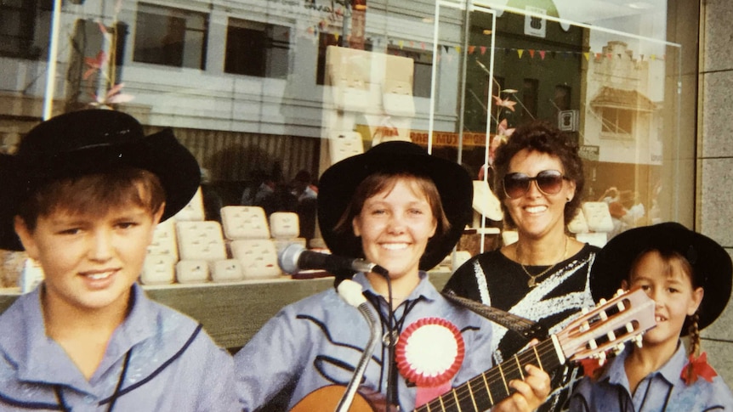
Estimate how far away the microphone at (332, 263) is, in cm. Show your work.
Opposite edges: (277, 260), (387, 271)
Actual span parallel to the image plane ≈ 39.2 cm
Span in pixels = sqrt((387 - 277)^2 + (271 - 260)^2) = 111 px
Focal length ≈ 710 px
Distance = focal length * actual span / span in pixels = 710 * 39.2 / 111 = 250.7 cm
